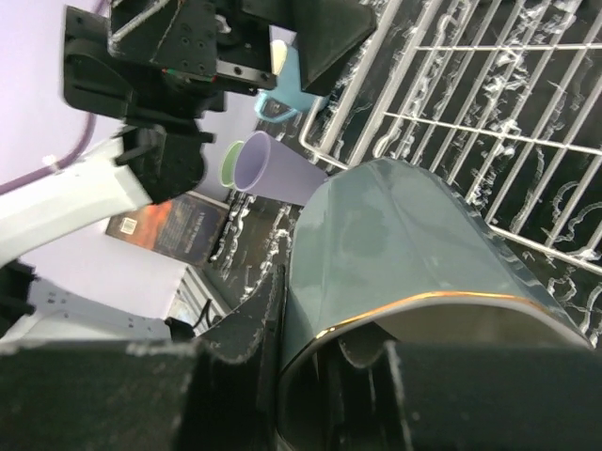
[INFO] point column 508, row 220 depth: 356 mm
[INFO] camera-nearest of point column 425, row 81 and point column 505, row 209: point column 505, row 209
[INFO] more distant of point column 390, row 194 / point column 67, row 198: point column 67, row 198
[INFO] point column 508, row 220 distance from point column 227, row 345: 355 mm
